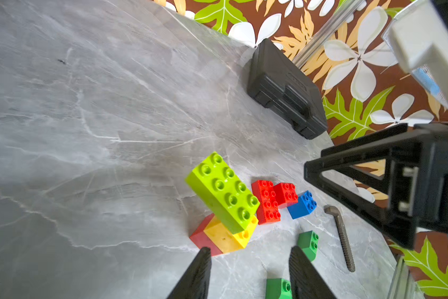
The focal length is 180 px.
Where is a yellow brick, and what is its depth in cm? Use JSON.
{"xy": [230, 242], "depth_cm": 16.7}
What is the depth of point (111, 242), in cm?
16.7
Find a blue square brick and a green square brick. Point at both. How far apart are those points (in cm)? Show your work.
Blue square brick: at (303, 208), depth ≈ 31.2 cm
Green square brick: at (308, 238), depth ≈ 30.1 cm
Gap across the image ≈ 4.5 cm
Depth gap = 31.2 - 30.1 = 1.1 cm
Straight-line distance = sqrt(gap across the image^2 + depth gap^2) = sqrt(4.5^2 + 1.1^2) = 4.6 cm
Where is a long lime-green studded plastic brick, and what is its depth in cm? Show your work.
Location: (212, 180)
Edges: (199, 164), (249, 222)
Apparent size = sqrt((249 - 199)^2 + (222 - 164)^2) = 77 px
Actual size ≈ 6.0 cm
Depth = focal length * actual size / apparent size = 180 * 6.0 / 77 = 14.0 cm
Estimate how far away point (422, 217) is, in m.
0.101
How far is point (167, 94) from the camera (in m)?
0.279
